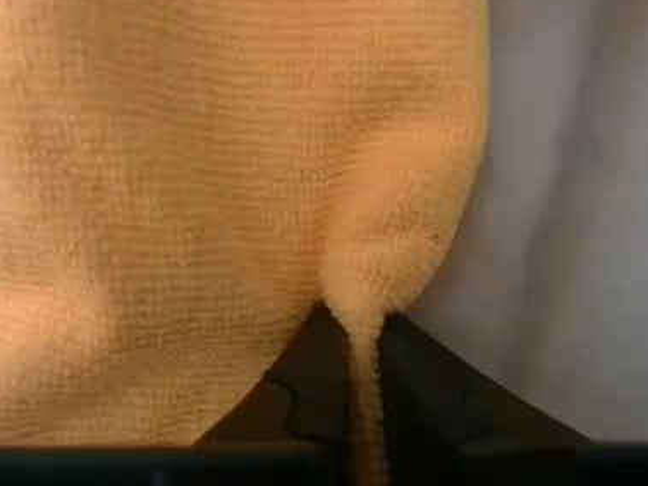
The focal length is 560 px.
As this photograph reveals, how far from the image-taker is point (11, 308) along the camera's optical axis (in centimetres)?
9.7

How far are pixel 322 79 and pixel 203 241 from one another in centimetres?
3.7

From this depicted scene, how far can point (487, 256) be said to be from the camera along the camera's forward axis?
9.6 cm

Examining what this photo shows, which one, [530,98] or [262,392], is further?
[530,98]

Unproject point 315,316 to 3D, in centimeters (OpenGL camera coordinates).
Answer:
(-0.2, -1.3, -9.9)

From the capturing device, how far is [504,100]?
9.6 cm

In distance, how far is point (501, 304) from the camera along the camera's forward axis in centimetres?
9.4

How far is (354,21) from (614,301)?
0.065 m

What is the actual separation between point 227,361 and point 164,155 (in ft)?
0.134

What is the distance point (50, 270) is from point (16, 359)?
1.6 cm

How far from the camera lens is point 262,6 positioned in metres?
0.104

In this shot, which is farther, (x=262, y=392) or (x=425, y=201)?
(x=425, y=201)

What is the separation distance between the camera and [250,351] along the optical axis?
0.108 m

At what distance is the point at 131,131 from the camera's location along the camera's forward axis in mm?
96

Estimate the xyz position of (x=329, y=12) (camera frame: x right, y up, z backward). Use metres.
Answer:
(0.001, 0.043, -0.102)

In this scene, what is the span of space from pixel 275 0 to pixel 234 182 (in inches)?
1.38

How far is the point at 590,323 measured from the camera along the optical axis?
3.55 inches

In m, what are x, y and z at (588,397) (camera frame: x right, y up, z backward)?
(0.042, -0.025, -0.090)

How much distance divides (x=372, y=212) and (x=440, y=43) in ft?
0.104

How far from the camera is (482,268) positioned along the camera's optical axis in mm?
96

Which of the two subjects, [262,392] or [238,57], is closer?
[262,392]
